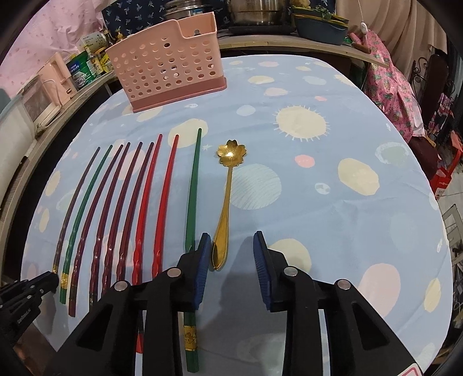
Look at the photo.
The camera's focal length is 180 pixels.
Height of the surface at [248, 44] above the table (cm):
2.1
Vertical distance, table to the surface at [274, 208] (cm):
0.0
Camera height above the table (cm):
12.6
